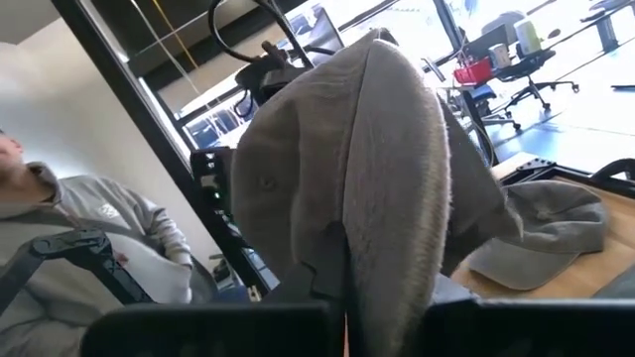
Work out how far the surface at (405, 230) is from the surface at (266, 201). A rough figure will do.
Roughly 86 millimetres in a straight line.
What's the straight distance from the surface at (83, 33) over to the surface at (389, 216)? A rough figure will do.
roughly 808 millimetres
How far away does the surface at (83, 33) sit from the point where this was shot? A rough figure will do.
Maybe 637 millimetres.
